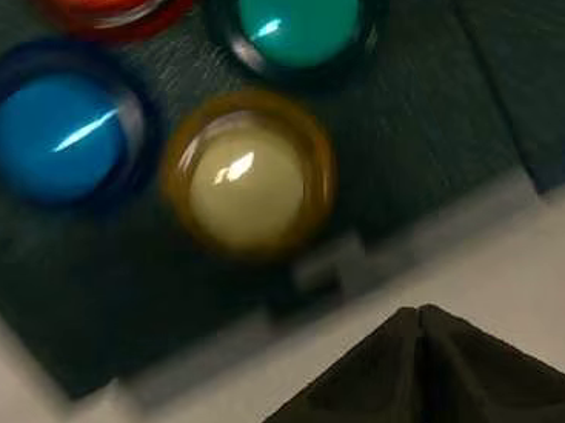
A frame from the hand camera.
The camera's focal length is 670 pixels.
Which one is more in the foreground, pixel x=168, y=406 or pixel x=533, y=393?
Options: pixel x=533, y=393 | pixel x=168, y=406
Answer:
pixel x=533, y=393
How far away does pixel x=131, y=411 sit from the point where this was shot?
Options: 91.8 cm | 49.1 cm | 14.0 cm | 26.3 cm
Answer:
26.3 cm
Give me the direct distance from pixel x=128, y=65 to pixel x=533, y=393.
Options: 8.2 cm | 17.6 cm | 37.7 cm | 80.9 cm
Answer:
17.6 cm
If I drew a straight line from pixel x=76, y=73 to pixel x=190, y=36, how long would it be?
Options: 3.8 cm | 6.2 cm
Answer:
3.8 cm
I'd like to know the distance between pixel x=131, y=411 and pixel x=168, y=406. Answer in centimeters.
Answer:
1.4 cm
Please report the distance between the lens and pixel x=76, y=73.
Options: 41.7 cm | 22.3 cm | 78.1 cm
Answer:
22.3 cm
